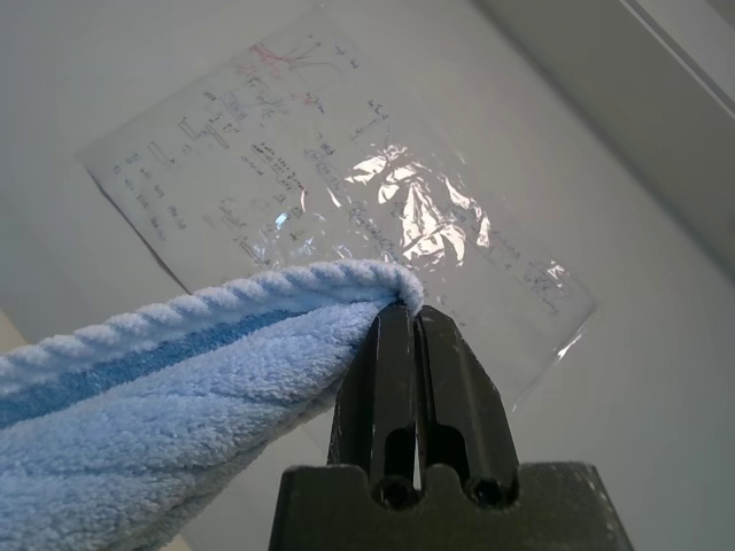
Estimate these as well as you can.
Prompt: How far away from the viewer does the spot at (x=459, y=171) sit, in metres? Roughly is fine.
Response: Roughly 0.90 metres.

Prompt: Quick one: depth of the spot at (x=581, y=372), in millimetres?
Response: Roughly 849 millimetres.

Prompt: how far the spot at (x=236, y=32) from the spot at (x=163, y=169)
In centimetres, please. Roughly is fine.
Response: Roughly 32 centimetres.

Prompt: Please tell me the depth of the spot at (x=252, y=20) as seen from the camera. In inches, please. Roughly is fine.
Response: Roughly 36 inches.

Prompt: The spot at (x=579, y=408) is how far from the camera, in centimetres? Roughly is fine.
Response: Roughly 84 centimetres.

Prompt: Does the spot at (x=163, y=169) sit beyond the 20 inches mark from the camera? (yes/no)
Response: Yes.

